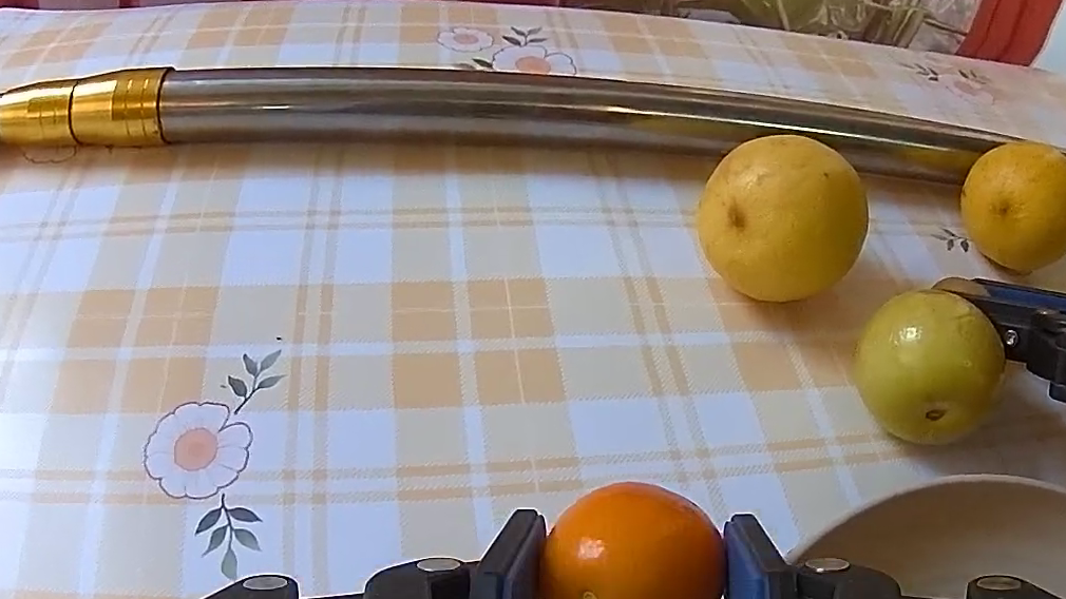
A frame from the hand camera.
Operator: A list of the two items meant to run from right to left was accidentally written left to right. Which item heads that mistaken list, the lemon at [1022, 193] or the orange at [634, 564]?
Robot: The orange
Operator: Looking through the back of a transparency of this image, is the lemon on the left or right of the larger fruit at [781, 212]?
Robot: Left
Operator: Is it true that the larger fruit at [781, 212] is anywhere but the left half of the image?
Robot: Yes
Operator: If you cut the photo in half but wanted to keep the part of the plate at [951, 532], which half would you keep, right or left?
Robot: Right
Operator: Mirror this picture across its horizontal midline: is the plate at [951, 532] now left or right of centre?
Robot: Right
